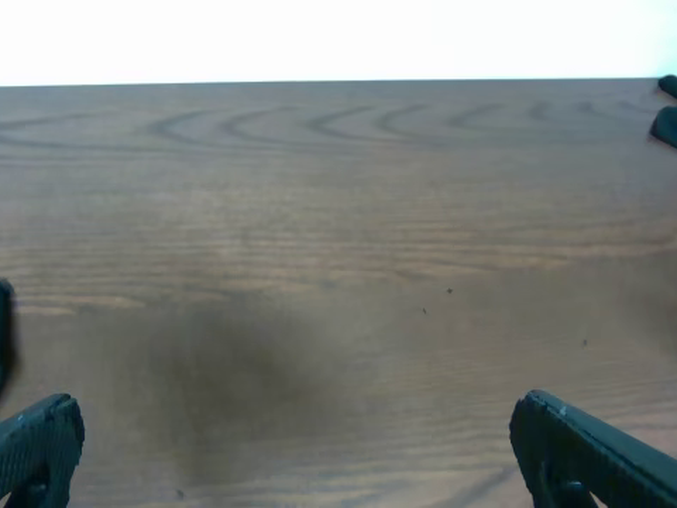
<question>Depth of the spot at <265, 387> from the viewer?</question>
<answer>Estimated at 0.372 m.</answer>
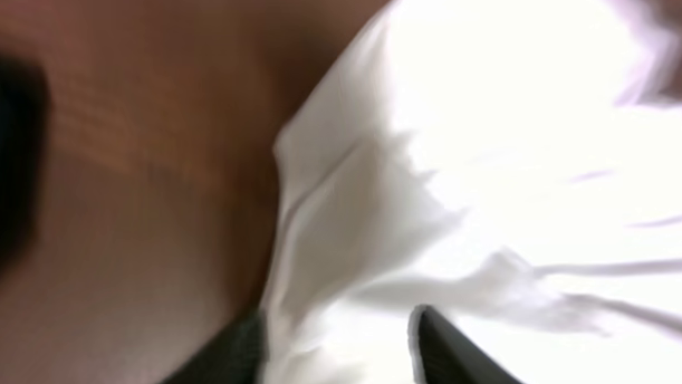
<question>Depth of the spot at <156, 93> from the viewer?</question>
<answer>Estimated at 0.198 m.</answer>
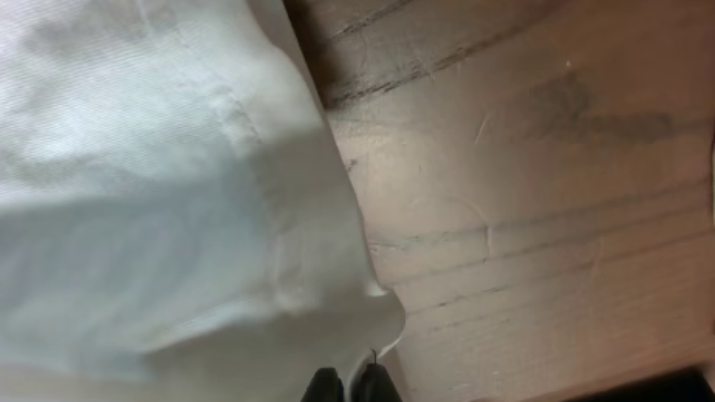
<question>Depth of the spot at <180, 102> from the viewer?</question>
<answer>Estimated at 0.111 m.</answer>
